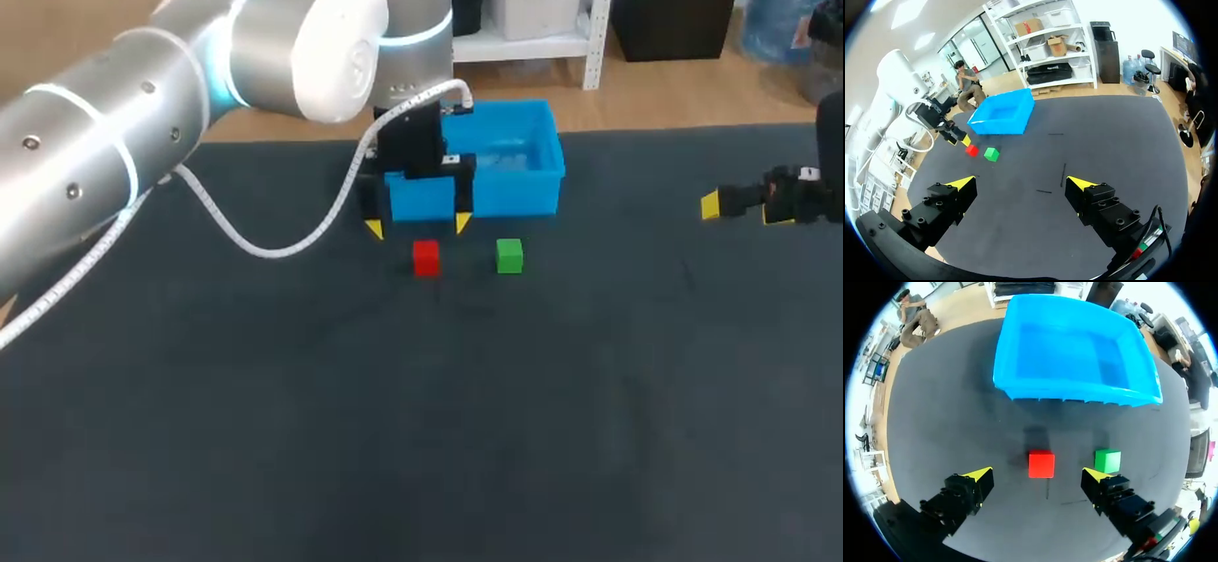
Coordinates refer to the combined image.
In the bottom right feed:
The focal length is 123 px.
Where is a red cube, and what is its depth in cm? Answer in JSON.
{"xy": [1041, 463], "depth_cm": 13.6}
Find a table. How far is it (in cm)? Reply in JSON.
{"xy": [961, 417], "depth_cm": 16.0}
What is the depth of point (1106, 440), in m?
0.170
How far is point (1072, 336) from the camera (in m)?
0.173
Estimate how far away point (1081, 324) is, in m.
0.159
